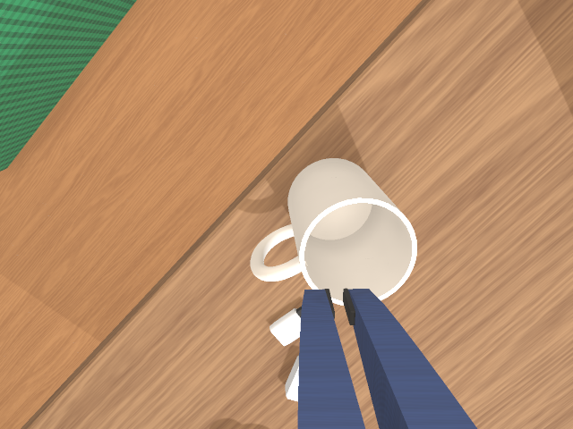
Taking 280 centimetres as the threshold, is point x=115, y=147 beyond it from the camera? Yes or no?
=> No
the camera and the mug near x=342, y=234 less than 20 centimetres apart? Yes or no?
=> No
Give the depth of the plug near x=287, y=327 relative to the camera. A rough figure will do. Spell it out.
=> Forty-one centimetres
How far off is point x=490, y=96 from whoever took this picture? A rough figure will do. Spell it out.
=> Thirty-seven centimetres
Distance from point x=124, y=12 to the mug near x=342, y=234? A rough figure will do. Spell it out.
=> Ninety-three centimetres
